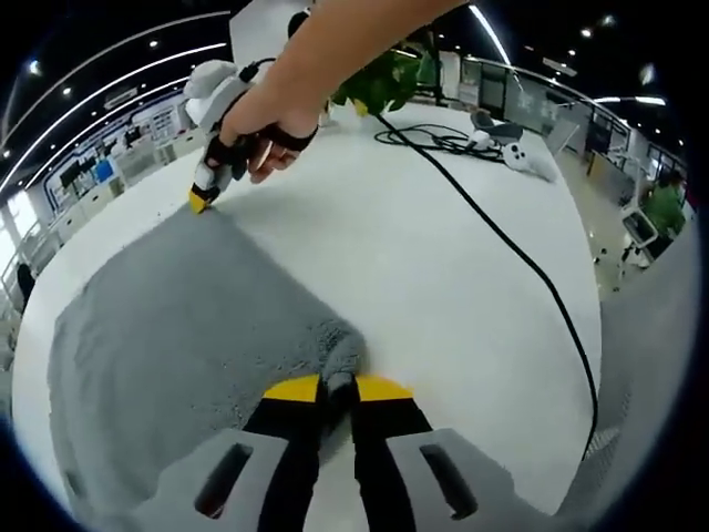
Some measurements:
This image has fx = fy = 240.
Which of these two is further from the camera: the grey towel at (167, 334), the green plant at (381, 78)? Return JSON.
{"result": "green plant"}
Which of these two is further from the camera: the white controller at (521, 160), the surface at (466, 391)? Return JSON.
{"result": "white controller at (521, 160)"}
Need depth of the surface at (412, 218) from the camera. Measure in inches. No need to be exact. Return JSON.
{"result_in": 9}
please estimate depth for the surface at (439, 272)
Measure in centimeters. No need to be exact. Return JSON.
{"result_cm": 18}
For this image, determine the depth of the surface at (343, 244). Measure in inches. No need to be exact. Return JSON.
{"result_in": 8}
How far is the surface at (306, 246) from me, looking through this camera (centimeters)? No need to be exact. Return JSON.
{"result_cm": 21}
